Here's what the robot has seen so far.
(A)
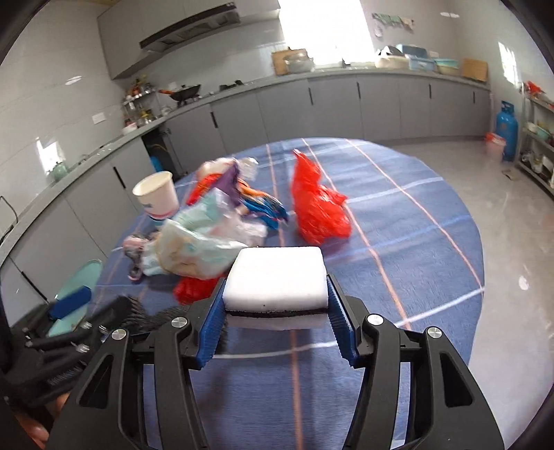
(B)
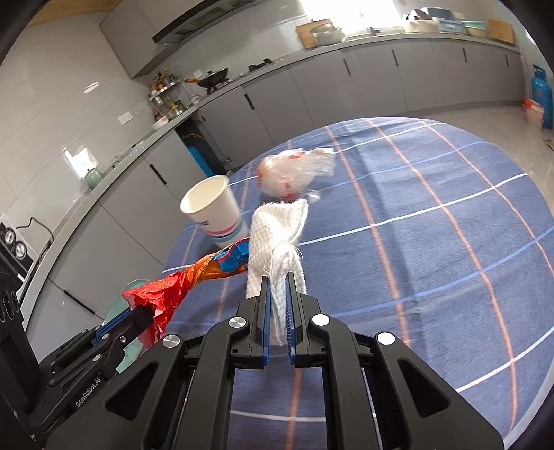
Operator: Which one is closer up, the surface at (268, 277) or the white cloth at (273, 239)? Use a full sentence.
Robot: Between the surface at (268, 277) and the white cloth at (273, 239), the one that comes first in depth is the surface at (268, 277).
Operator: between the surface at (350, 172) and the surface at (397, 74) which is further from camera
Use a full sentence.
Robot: Looking at the surface at (350, 172) and the surface at (397, 74), the one further back is the surface at (397, 74).
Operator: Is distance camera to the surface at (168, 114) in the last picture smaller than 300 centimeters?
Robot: Yes.
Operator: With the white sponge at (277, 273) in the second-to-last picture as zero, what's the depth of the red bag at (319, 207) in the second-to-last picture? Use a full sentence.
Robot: Measured from the camera, the red bag at (319, 207) in the second-to-last picture sits behind the white sponge at (277, 273) in the second-to-last picture by 9.1 centimeters.
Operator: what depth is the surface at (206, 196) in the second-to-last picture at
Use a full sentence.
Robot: The distance from the camera to the surface at (206, 196) in the second-to-last picture comes out to 18.4 centimeters.
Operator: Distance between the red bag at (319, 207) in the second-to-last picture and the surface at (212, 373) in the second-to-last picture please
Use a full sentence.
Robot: The straight-line distance between the red bag at (319, 207) in the second-to-last picture and the surface at (212, 373) in the second-to-last picture is 18.1 centimeters.
